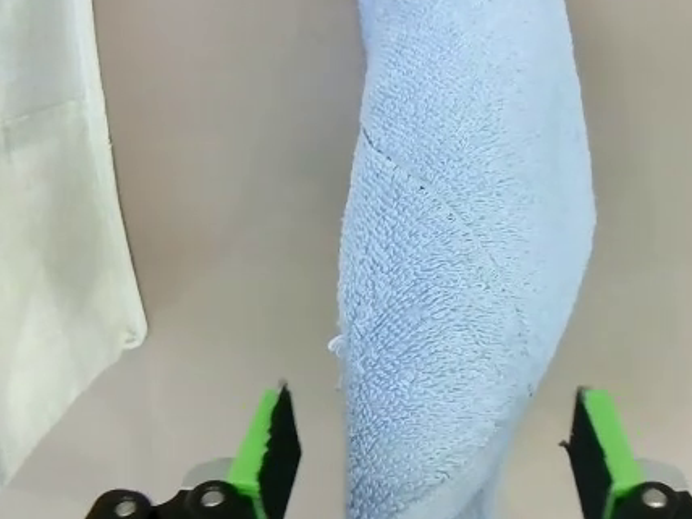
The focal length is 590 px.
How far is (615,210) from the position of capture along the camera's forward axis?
25.1 centimetres

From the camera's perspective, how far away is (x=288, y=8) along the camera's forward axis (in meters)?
0.24

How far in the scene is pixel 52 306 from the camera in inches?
9.72

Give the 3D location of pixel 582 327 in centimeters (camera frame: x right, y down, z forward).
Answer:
(11.8, 3.5, 27.8)

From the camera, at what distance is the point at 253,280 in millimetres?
302

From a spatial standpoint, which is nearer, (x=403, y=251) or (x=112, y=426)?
(x=403, y=251)

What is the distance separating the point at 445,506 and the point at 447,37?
117 mm

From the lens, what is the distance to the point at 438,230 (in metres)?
0.13

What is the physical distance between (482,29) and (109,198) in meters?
0.21

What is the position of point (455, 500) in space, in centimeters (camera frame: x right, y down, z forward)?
(2.1, 4.7, 10.7)

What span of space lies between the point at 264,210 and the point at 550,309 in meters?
0.18

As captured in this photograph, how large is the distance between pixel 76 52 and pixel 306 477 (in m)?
0.28

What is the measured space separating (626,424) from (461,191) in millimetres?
236

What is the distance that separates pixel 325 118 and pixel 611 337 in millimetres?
178

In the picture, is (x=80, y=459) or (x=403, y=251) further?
(x=80, y=459)

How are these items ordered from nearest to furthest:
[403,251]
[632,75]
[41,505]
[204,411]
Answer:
[403,251], [632,75], [204,411], [41,505]

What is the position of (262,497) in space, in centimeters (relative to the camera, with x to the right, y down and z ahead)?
(-1.6, 4.4, 10.3)

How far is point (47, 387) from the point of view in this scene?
0.792ft

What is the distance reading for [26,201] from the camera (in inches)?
9.00

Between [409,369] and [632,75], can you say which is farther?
[632,75]

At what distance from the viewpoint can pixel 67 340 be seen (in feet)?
0.85

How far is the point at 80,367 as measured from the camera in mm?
268

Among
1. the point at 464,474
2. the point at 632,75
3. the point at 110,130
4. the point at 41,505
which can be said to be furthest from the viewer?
the point at 41,505
